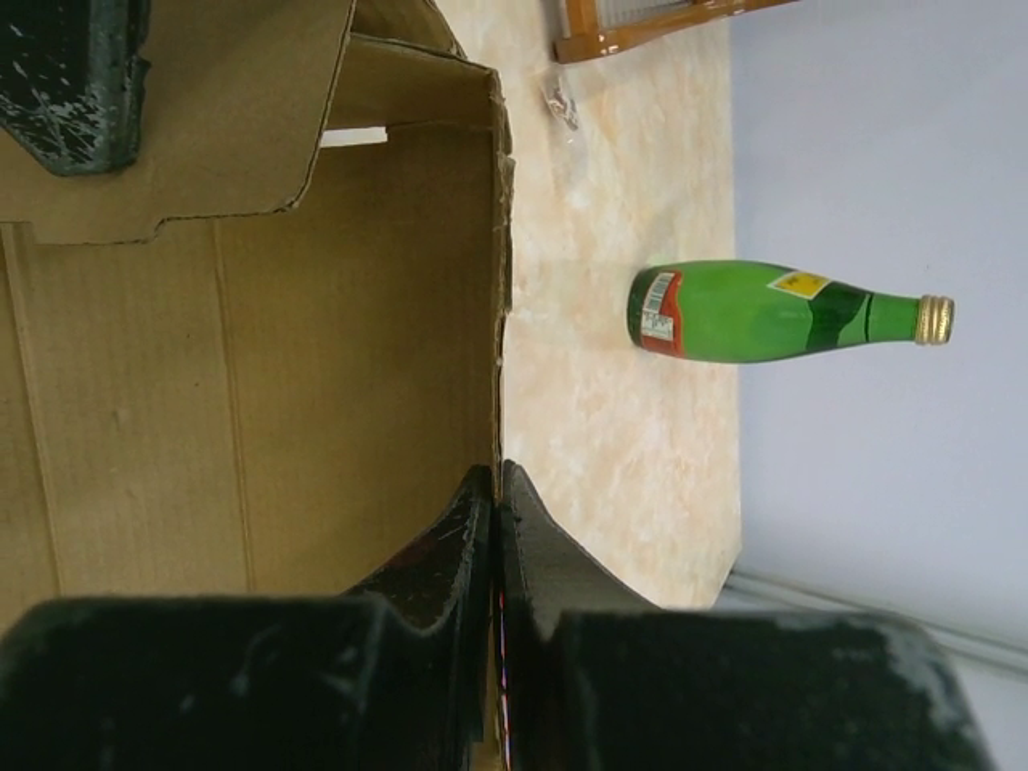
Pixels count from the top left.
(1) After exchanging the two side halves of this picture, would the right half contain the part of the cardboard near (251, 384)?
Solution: Yes
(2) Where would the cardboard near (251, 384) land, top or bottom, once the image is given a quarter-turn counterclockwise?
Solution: Bottom
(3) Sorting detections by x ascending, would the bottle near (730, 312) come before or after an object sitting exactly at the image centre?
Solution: After
